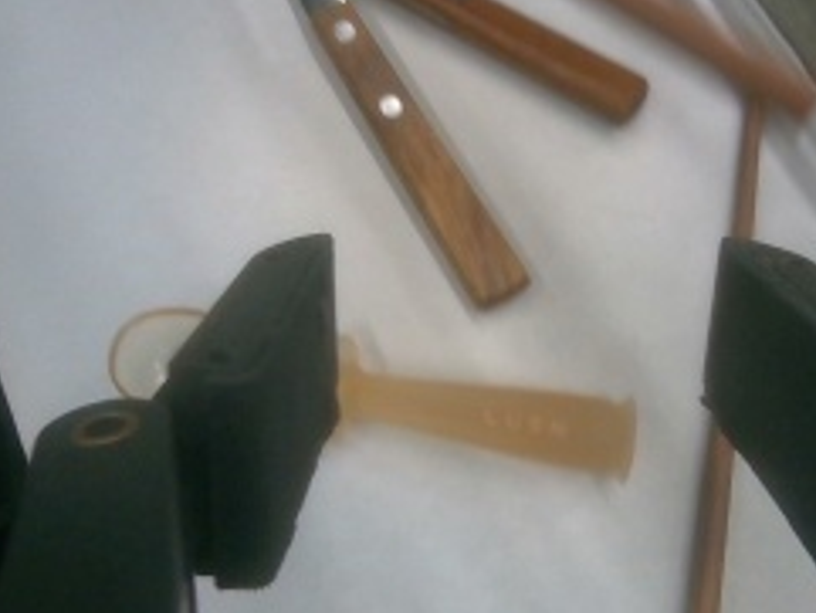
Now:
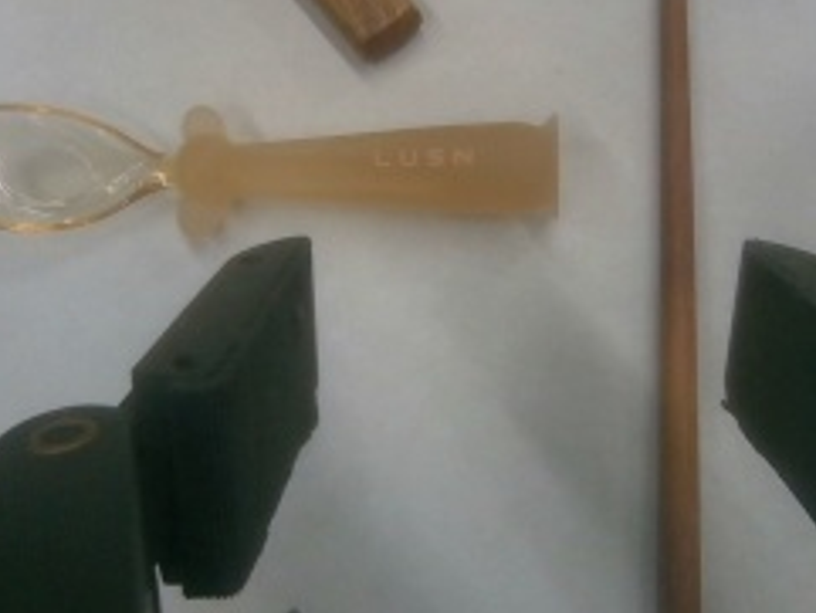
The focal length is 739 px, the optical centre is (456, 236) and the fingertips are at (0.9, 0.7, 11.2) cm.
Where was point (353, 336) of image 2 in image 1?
[439, 548]
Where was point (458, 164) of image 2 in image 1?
[553, 434]
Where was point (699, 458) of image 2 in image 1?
out of view
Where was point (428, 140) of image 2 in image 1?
[529, 407]
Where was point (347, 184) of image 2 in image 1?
[457, 430]
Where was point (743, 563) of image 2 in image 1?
out of view
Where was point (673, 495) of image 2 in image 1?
out of view
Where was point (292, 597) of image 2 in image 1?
out of view
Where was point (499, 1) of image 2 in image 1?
[594, 273]
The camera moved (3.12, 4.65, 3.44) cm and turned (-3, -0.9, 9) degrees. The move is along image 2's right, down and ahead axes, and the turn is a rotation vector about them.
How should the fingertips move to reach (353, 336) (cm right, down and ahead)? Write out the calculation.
Match in image 1: (439, 548)
Lens distortion: small
Without the rotation = (439, 548) rotated by (3, 0.9, -9) degrees = (496, 502)
Shift in y = 502 - 336 = 166 px
Pixels from centre = 502 - 236 = 266 px
Depth = (focal length × move down - pixels from centre × move ahead) / shift = (739 × 4.65 - 266 × 3.44) / 166 = (3436.35 - 915.04) / 166 = 2521.31 / 166 = 15.2 cm
Right of the camera = (x - centre x) × depth / focal length = (353 - 456) × 15.2 / 739 = -2.1 cm
Down from the camera = (y - centre y) × depth / focal length = (336 - 236) × 15.2 / 739 = 2.1 cm
Offset = (right, down, depth) - fingertips = (-2.1, 2.1, 15.2) - (0.9, 0.7, 11.2) = (-3.0, 1.4, 4.0) cm
Would closing now pinch that exact spot? no
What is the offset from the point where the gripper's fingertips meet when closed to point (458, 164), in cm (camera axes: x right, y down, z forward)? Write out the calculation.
Match in image 1: (553, 434)
Lens distortion: small
Without the rotation = (553, 434) rotated by (3, 0.9, -9) degrees = (590, 375)
Shift in y = 375 - 164 = 211 px
Pixels from centre = 375 - 236 = 139 px
Depth = (focal length × move down - pixels from centre × move ahead) / shift = (739 × 4.65 - 139 × 3.44) / 211 = (3436.35 - 478.16) / 211 = 2958.19 / 211 = 14.0 cm
Right of the camera = (x - centre x) × depth / focal length = (458 - 456) × 14.0 / 739 = 0.0 cm
Down from the camera = (y - centre y) × depth / focal length = (164 - 236) × 14.0 / 739 = -1.4 cm
Offset = (right, down, depth) - fingertips = (0.0, -1.4, 14.0) - (0.9, 0.7, 11.2) = (-0.9, -2.1, 2.8) cm
Would closing now pinch that exact spot? no
